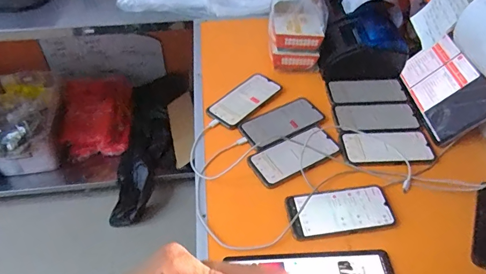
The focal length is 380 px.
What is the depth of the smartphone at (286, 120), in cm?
77.5
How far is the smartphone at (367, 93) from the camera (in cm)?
82.9
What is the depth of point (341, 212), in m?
0.620
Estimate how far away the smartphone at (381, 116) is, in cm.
78.0
